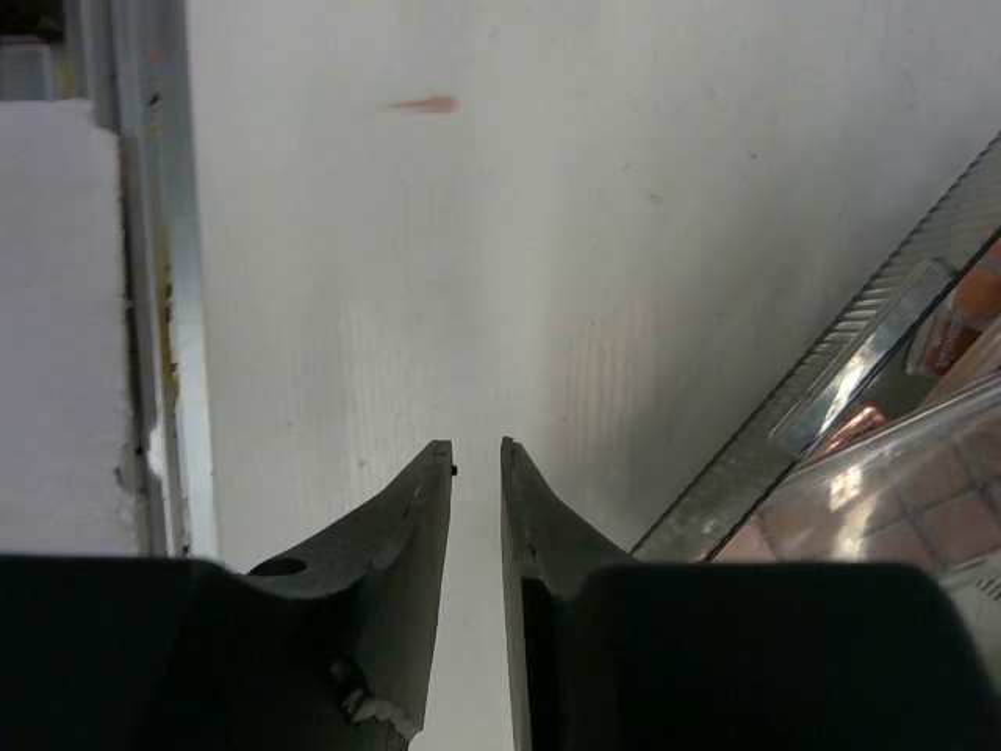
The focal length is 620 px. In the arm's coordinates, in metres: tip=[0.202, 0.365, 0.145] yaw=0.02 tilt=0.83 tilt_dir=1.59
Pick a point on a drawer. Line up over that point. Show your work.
Drawer: pixel (853, 368)
Spot straight below the gripper: (487, 405)
Gap right in the image ≈ 0.105 m
Gap up in the image ≈ 0.021 m
Image right, in the arm's axes = (cos(yaw), sin(yaw)) = (cos(0.02), sin(0.02)) = (1.000, 0.020)
Image up, in the arm's axes = (-sin(yaw), cos(yaw)) = (-0.020, 1.000)
Move = gap right × image right + gap up × image up = 0.105 × (1.000, 0.020) + 0.021 × (-0.020, 1.000) = (0.105, 0.023) m
Target = tip + move = (0.202, 0.365) + (0.105, 0.023) = (0.307, 0.388) m
Distance to move = √(0.105² + 0.023²) = 0.107 m
Already lined up (within 0.02 m)? 0.107 ≥ 0.02, so no
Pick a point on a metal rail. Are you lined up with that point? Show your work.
Metal rail: pixel (157, 282)
Spot straight below the gripper: (487, 405)
Gap right in the image ≈ -0.157 m
Gap up in the image ≈ 0.056 m
Image right, in the arm's axes = (cos(yaw), sin(yaw)) = (cos(0.02), sin(0.02)) = (1.000, 0.020)
Image up, in the arm's axes = (-sin(yaw), cos(yaw)) = (-0.020, 1.000)
Move = gap right × image right + gap up × image up = -0.157 × (1.000, 0.020) + 0.056 × (-0.020, 1.000) = (-0.158, 0.053) m
Target = tip + move = (0.202, 0.365) + (-0.158, 0.053) = (0.044, 0.418) m
Distance to move = √((-0.158)² + 0.053²) = 0.167 m
Lined up (within 0.02 m)? 0.167 ≥ 0.02, so no
